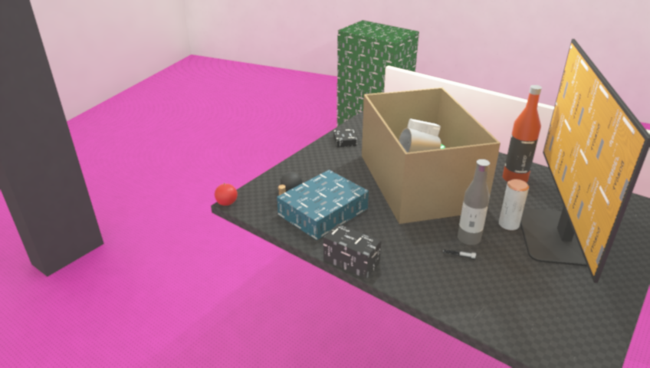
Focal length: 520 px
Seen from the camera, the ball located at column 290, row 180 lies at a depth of 151 cm.
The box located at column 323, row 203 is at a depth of 140 cm.
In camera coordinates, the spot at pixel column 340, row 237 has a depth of 127 cm.
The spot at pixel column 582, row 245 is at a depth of 118 cm.
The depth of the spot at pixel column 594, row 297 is 120 cm.
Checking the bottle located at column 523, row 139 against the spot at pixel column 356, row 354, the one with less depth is the bottle located at column 523, row 139.
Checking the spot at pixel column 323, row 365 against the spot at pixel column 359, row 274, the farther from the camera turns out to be the spot at pixel column 323, row 365.
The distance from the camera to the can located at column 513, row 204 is 135 cm.
